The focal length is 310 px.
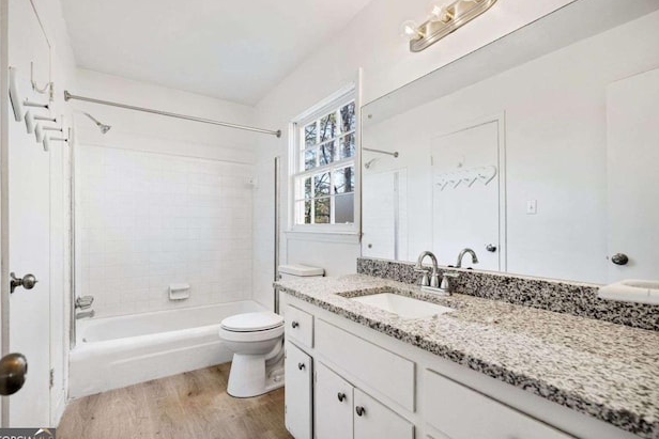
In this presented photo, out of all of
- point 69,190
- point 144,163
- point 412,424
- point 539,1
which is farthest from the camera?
point 144,163

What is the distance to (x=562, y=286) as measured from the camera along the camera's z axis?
3.47ft

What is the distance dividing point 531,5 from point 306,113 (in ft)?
5.61

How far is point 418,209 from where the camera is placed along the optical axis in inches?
63.6

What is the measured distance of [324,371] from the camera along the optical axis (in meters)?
1.28

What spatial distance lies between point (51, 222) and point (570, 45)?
7.82 feet

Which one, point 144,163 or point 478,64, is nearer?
point 478,64

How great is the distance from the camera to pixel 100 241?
279 cm

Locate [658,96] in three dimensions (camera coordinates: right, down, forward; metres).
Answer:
(0.93, -0.35, 0.89)

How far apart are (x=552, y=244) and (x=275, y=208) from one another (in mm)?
2298

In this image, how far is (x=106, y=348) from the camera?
2.21 metres

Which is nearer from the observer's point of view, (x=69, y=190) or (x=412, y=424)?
(x=412, y=424)

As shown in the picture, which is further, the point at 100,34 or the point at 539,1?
the point at 100,34

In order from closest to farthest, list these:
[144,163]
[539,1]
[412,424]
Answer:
[412,424], [539,1], [144,163]

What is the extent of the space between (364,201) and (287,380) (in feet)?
3.56

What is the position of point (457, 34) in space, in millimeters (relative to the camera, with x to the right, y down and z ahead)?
(578, -837, 1430)

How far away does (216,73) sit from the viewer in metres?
2.80

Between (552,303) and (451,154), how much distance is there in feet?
2.40

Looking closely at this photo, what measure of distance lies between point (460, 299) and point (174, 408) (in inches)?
73.9

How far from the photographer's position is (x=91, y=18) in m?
2.07

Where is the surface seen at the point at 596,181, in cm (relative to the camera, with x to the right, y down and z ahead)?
(85, -12, 100)

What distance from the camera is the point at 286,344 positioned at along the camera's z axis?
1602 millimetres

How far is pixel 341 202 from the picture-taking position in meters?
2.27
